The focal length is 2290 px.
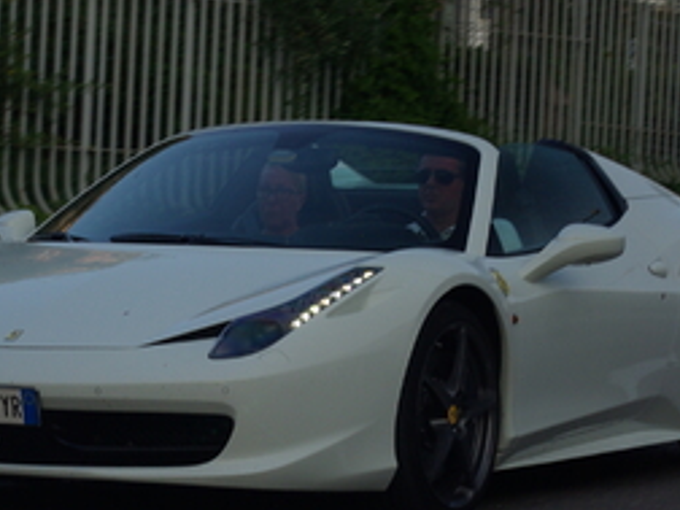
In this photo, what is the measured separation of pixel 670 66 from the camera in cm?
2040

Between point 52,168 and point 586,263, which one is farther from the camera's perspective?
point 52,168

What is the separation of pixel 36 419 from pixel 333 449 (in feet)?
2.83

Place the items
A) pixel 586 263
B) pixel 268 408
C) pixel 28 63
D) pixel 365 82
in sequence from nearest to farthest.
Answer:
pixel 268 408 < pixel 586 263 < pixel 28 63 < pixel 365 82

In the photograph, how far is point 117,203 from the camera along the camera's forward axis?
8.03 m

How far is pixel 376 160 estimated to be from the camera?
7.85 metres

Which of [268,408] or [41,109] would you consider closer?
[268,408]

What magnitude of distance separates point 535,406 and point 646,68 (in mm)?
12759

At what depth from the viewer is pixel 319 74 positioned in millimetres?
16133

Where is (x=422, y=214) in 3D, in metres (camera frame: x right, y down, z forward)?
(0.27, -0.13, 7.63)

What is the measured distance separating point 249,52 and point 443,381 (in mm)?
8518

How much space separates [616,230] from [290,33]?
744cm

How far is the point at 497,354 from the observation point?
7418 millimetres

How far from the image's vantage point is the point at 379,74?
16.4 meters

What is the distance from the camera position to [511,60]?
1823 cm

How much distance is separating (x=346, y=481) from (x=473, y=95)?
11343mm

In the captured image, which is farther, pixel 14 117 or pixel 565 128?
pixel 565 128

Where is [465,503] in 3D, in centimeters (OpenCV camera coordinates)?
(40, 79, 724)

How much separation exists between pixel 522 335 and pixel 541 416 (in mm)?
334

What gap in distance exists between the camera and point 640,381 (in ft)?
27.1

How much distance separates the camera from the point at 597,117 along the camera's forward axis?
1940 centimetres

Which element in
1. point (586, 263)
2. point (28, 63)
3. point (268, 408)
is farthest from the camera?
point (28, 63)

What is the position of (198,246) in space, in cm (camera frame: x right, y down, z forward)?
(-46, -3, 737)
